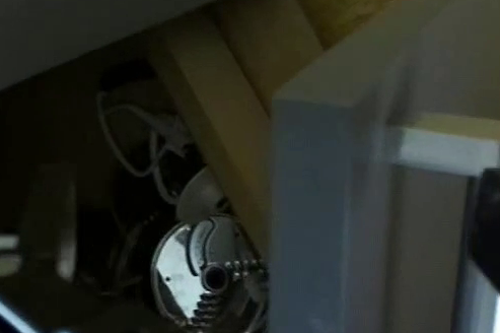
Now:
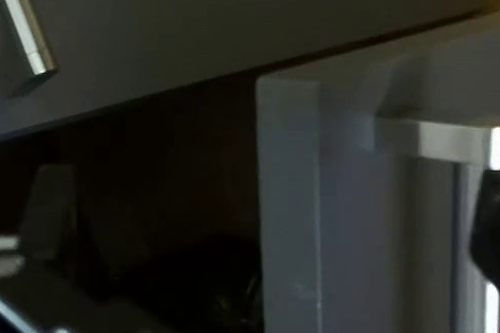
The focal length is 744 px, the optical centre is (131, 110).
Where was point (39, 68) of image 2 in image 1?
out of view
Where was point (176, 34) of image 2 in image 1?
[12, 25]
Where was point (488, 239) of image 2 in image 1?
on the gripper
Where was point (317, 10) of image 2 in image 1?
out of view
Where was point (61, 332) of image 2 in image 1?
on the gripper
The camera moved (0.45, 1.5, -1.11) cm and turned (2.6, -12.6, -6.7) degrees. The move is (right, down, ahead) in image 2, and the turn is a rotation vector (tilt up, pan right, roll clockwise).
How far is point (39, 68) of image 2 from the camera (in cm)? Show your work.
Same point in image 1: out of view, so can't triangulate
Depth ≈ 34.6 cm
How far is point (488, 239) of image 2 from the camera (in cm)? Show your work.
Same point in image 1: it moves with the camera, so can't triangulate
Depth ≈ 15.6 cm
